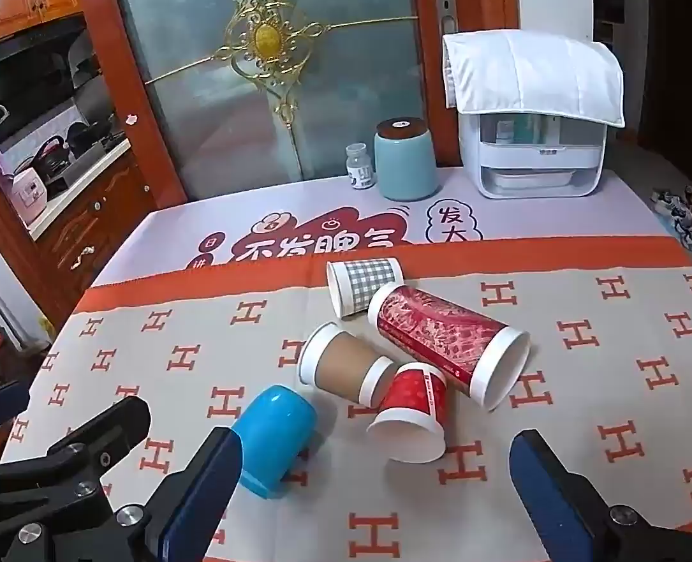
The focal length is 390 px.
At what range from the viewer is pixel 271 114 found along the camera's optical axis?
0.831 meters

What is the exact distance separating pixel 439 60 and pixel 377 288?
52.4cm

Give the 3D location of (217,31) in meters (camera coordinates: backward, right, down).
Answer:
(-0.695, -0.286, -0.551)

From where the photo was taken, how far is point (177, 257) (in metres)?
0.743

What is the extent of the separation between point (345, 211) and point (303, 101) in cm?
29.4

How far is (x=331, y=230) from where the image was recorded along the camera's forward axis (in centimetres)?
69.7

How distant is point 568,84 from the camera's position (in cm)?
50.2

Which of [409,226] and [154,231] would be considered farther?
[154,231]

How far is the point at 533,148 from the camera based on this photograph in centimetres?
59.1

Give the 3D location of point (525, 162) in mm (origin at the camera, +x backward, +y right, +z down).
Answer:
(-610, 304, -214)

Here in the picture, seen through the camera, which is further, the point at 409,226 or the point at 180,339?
the point at 409,226

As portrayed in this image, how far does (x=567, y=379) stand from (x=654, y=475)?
0.153 meters

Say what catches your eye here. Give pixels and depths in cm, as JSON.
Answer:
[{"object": "small red paper cup", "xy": [413, 413], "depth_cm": 32.2}, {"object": "grey checked cup", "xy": [362, 282], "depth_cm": 48.4}, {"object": "tall red patterned cup", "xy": [448, 337], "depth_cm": 37.2}, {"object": "blue plastic cup", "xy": [273, 439], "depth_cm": 34.7}, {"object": "brown paper cup", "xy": [346, 369], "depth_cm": 39.0}]

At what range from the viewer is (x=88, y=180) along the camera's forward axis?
60.46 inches

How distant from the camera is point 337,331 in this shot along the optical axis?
0.418 metres

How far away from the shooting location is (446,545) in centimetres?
28.2

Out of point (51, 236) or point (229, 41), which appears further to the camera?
point (51, 236)

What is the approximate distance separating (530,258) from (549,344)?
16.7 centimetres
